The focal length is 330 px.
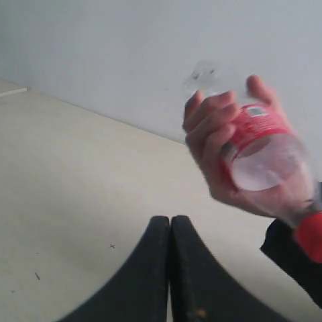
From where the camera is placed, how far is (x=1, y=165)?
2.158ft

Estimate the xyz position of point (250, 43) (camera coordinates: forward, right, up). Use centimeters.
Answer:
(64.0, 17.6, 23.0)

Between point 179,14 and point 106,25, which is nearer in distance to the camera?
point 179,14

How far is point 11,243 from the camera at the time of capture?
1.581ft

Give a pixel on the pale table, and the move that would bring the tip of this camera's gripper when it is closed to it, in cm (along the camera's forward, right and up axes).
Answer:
(54, 187), offset (48.8, -19.7, -1.9)

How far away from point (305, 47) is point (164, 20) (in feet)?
0.980

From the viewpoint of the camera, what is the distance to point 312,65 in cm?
60.0

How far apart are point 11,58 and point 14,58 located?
1.7cm

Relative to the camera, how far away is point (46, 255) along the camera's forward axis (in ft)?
1.532

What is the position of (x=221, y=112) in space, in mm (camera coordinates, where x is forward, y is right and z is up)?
(272, 50, 40)

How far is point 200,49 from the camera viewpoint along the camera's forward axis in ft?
2.292

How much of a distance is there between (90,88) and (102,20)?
7.47 inches

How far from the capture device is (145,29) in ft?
2.450

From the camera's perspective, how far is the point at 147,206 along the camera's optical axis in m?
0.586

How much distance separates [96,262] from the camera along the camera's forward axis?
0.464 meters

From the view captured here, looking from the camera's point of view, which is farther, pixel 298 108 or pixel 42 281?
pixel 298 108

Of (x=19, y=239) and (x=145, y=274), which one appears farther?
(x=19, y=239)

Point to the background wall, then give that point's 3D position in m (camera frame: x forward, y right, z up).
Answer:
(121, 53), at (0.811, -0.097, 0.264)

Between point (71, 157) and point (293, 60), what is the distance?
19.10 inches

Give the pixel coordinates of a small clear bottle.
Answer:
[270, 165]
